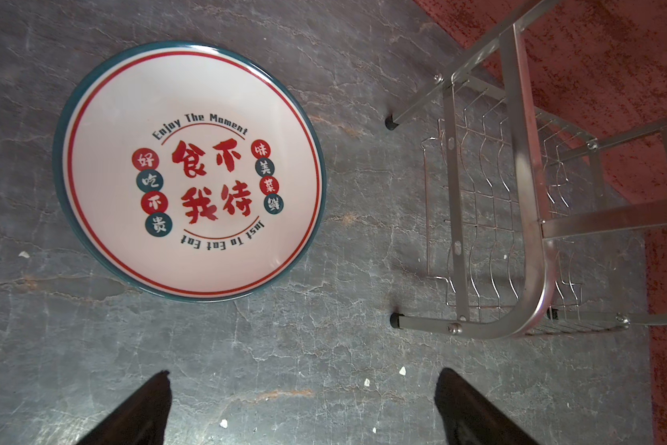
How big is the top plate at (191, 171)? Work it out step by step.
Real size ≈ 19.5 cm
Edge pixels: (189, 43), (189, 299)
Size in pixels = 299 - 43 = 256 px
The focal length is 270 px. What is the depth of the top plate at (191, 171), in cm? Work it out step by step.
Depth = focal length × real size / size in pixels = 270 × 19.5 / 256 = 20.6 cm
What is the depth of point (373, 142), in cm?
33.2
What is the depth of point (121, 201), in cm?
20.0
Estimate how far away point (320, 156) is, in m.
0.256
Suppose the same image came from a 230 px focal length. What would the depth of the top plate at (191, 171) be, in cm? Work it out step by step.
Depth = focal length × real size / size in pixels = 230 × 19.5 / 256 = 17.5 cm
